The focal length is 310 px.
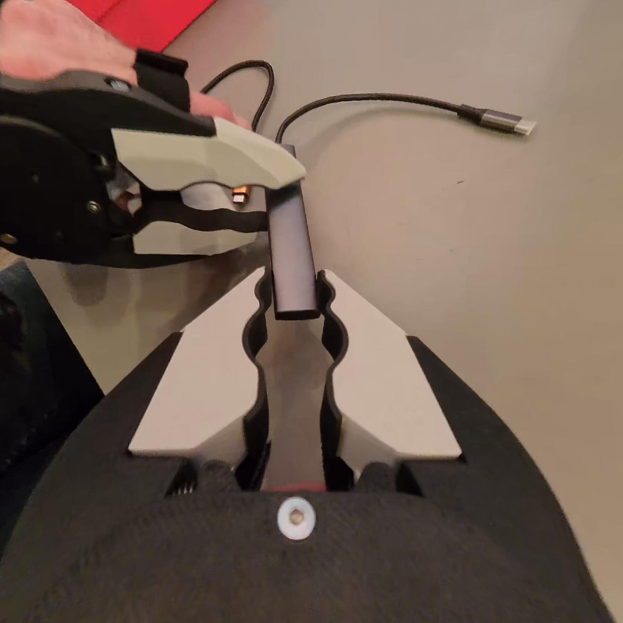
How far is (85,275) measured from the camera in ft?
0.761

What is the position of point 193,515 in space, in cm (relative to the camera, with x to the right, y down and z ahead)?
(-1.9, 3.2, 5.0)

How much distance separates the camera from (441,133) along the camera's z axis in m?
0.210

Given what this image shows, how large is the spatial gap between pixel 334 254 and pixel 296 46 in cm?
21.7

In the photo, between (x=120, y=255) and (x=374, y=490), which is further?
(x=120, y=255)

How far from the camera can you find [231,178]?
0.149m

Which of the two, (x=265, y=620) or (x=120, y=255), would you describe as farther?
(x=120, y=255)

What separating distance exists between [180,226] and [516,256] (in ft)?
0.595

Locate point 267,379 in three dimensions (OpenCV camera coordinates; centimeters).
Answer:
(-2.5, 3.8, 17.8)

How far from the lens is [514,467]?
64 mm

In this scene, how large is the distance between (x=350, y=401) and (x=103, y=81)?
5.49 inches

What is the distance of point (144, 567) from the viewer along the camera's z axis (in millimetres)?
44

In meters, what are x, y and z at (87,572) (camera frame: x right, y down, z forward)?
(-0.031, 0.036, 0.043)

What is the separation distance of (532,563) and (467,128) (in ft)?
0.764

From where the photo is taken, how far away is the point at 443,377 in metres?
0.083

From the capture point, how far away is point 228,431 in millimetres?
67

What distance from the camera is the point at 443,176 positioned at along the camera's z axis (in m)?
0.199

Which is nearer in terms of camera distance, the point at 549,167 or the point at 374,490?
the point at 374,490

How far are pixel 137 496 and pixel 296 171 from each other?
0.509 ft

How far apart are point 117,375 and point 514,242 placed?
25.0 cm

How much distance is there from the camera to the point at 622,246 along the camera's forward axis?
165mm
